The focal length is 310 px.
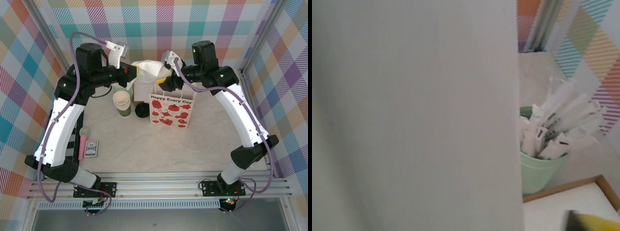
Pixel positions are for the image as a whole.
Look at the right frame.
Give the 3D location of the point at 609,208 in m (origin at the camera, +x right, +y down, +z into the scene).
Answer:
(0.244, 0.159, 0.523)

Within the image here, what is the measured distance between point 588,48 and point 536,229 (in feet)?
1.446

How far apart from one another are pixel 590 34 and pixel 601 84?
116 millimetres

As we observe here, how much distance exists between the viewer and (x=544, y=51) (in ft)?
2.885

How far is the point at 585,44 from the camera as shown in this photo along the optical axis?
0.715m

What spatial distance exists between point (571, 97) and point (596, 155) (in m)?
0.258

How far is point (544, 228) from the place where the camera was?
0.479 metres

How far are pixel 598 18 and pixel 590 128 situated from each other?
0.357m

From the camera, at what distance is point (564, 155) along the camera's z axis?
438mm

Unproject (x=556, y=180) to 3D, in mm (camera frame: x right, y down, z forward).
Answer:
(172, 124, 589)

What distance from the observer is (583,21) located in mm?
715

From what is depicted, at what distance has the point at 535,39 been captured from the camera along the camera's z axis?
0.880 meters

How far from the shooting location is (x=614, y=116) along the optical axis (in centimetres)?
65.2

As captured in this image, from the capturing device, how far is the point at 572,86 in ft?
1.448

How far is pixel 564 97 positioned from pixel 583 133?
0.078 metres

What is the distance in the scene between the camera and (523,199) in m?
0.498

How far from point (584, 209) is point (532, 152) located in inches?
6.85

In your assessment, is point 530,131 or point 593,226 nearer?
point 593,226

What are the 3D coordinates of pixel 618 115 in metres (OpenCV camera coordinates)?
(0.318, 0.000, 0.639)
